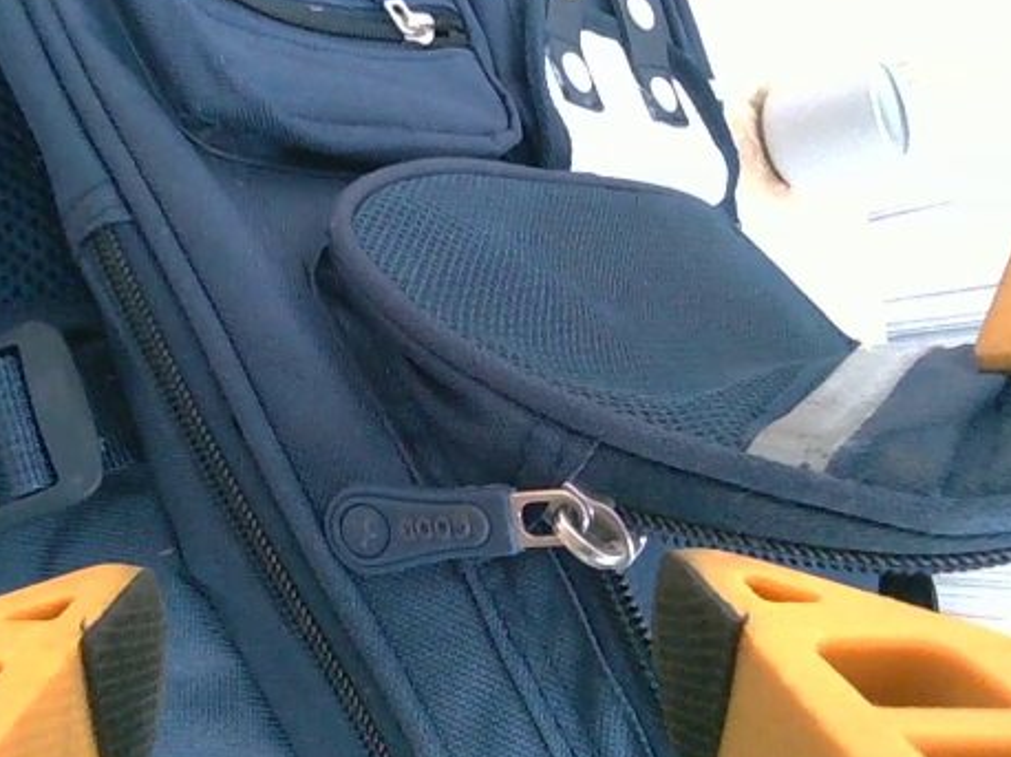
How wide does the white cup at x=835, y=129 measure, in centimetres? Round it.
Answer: 10cm.
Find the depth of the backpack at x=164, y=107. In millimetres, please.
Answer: 162mm.
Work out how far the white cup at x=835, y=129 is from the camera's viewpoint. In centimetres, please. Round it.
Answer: 54cm.
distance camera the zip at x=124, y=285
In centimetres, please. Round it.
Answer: 15cm.
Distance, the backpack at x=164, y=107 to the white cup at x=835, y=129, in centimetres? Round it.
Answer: 50cm.
